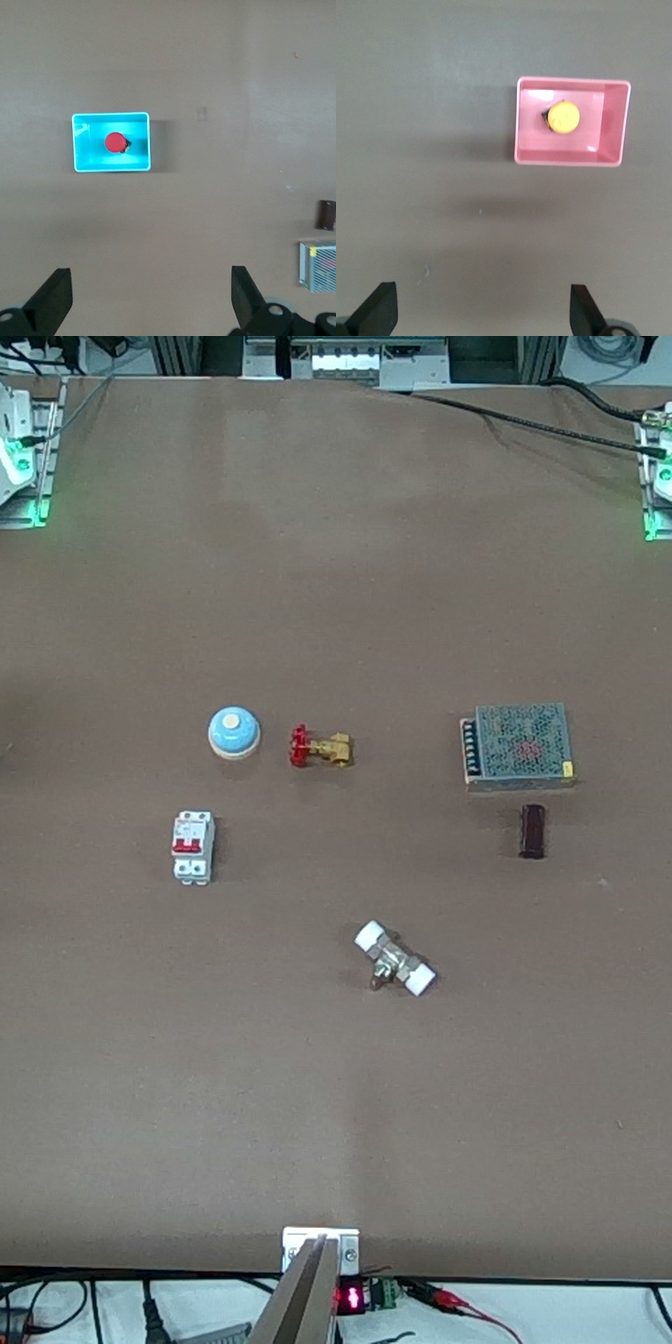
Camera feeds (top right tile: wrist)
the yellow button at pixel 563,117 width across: 4 cm
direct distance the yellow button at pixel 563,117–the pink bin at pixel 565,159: 7 cm
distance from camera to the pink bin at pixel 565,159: 41 cm
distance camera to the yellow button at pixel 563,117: 36 cm
